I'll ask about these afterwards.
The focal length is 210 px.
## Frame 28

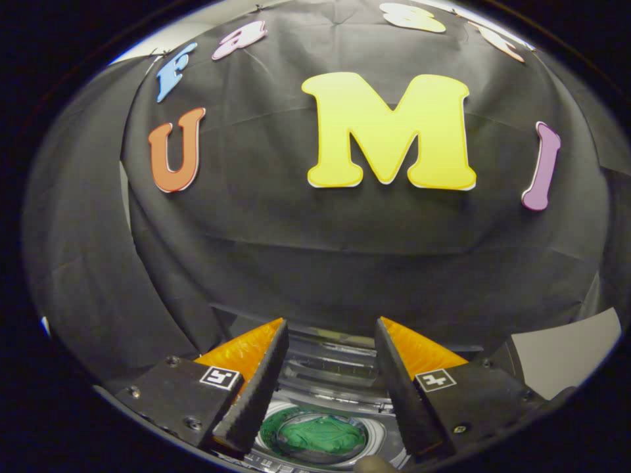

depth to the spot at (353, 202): 436 millimeters.
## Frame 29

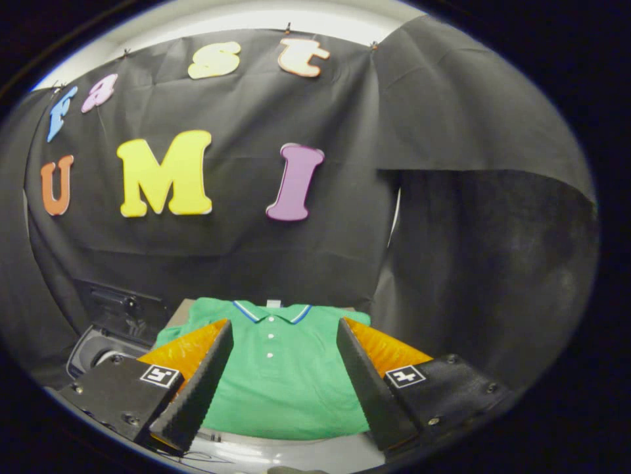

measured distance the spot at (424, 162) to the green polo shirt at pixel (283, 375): 561 millimeters.
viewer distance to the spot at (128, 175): 463 millimeters.
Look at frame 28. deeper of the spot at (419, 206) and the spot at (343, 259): The spot at (343, 259).
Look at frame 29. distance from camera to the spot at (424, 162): 443 millimeters.
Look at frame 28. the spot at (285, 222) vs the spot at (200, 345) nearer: The spot at (285, 222).
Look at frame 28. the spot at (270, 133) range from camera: 419 millimeters.
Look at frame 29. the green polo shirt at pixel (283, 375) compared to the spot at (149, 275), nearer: The green polo shirt at pixel (283, 375).
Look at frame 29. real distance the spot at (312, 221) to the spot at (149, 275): 651 millimeters.
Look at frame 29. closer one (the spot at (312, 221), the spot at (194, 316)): The spot at (194, 316).
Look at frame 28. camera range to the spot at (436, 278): 449 millimeters.
